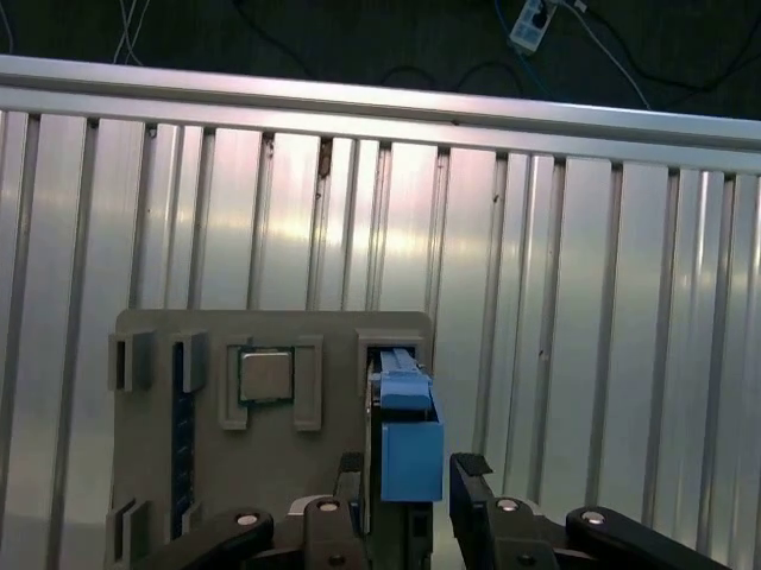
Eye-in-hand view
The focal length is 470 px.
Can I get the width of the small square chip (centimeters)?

3.2 centimetres

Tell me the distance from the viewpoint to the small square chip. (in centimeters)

29.9 centimetres

